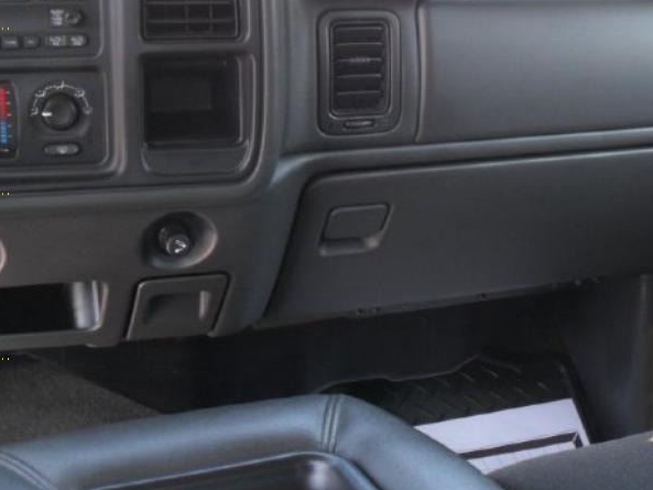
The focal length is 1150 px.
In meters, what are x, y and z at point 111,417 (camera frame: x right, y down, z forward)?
(-0.44, 0.36, 2.39)

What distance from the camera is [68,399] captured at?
237cm

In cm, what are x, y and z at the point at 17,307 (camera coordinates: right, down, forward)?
(-51, 10, 191)

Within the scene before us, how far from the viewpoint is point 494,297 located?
2.45 meters

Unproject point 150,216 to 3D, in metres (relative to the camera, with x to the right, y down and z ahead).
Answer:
(-0.27, -0.04, 1.76)

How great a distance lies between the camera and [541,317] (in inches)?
108

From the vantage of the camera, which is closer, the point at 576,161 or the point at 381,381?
the point at 576,161

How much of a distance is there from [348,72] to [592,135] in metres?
0.50

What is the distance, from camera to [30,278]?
5.82 feet

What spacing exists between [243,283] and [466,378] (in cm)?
90

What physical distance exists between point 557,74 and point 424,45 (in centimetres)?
27

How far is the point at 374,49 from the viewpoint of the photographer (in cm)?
185

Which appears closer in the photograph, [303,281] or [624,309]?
[303,281]

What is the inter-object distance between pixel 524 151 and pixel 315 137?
1.35ft

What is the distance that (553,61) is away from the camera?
1.98 metres

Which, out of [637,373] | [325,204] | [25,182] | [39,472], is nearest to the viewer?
[39,472]

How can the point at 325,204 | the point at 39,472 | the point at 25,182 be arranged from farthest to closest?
the point at 325,204, the point at 25,182, the point at 39,472

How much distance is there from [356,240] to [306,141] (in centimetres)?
29

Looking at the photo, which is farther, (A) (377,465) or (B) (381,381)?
(B) (381,381)

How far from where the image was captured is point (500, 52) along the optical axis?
1.94 m

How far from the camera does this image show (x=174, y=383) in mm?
2416

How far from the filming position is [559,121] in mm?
2022

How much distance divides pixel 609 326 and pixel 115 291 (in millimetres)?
1285
